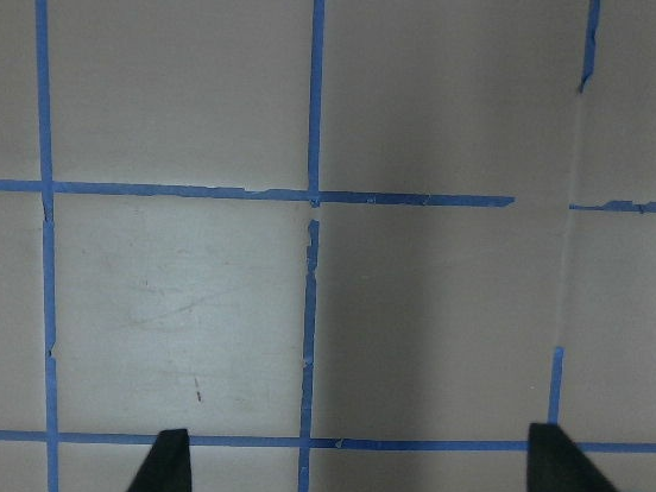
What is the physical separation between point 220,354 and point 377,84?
0.947 feet

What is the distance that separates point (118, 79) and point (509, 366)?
450 millimetres

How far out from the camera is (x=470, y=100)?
50.0cm

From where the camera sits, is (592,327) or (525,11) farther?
(592,327)

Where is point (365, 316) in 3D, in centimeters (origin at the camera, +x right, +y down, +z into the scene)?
(3.5, 6.7, 52.3)

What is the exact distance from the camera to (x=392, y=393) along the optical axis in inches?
21.08

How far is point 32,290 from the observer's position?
0.502m

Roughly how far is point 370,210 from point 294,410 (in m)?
0.205

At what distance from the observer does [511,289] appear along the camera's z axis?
527 mm

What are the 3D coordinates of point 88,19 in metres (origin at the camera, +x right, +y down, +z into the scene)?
(-0.209, -0.197, 0.472)

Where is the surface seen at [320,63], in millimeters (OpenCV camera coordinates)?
(-7, -162, 488)

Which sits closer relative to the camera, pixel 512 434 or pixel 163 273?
pixel 163 273

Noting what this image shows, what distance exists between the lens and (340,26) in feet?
1.590

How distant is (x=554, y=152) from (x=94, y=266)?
436mm

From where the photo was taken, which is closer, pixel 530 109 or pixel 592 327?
pixel 530 109

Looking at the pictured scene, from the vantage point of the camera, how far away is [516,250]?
0.522 metres

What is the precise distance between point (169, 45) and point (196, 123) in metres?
0.070

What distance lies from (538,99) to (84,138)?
0.410 metres

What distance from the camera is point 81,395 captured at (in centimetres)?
51.9

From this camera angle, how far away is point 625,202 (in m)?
0.521

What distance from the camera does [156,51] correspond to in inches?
18.84
